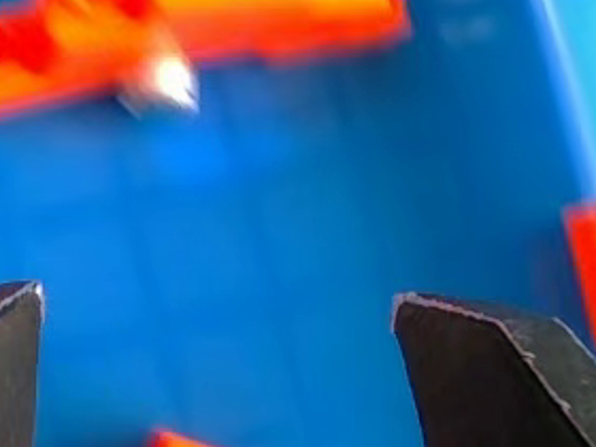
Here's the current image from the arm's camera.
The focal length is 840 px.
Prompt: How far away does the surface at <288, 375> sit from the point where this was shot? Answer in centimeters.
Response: 16.9 cm.

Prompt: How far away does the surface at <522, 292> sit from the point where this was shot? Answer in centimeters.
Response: 18.4 cm.

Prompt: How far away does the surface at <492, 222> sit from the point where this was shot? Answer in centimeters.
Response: 18.5 cm.

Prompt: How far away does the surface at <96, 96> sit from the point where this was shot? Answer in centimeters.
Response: 16.7 cm.

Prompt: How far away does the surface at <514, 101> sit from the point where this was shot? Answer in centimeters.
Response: 19.0 cm.

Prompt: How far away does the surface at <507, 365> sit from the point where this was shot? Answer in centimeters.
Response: 8.3 cm.

